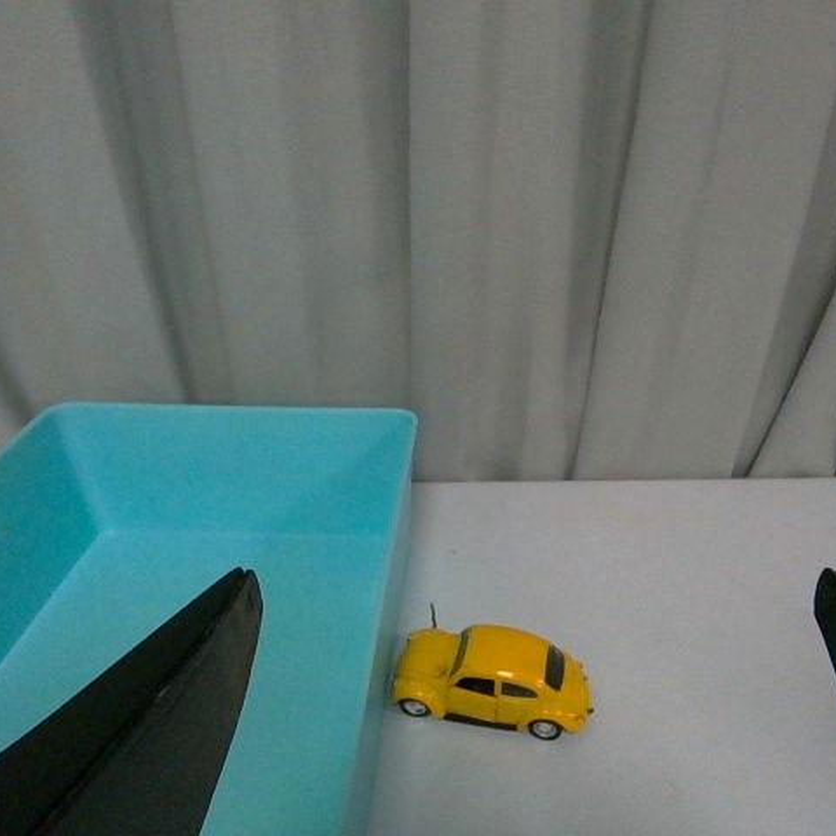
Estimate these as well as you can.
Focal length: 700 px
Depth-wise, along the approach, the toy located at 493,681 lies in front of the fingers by 16.4 cm.
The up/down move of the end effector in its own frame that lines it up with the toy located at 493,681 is 21.9 cm down.
